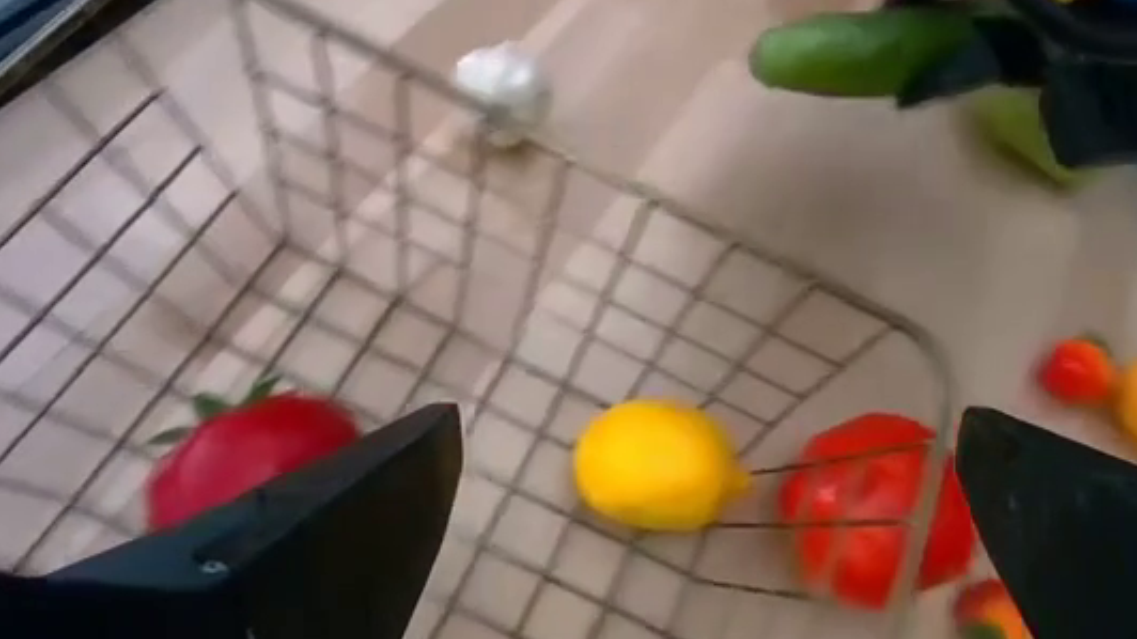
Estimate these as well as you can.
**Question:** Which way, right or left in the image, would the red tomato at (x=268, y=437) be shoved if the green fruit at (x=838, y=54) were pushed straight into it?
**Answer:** left

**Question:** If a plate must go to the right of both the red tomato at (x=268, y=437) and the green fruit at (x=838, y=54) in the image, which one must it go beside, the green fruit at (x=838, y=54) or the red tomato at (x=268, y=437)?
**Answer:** the green fruit

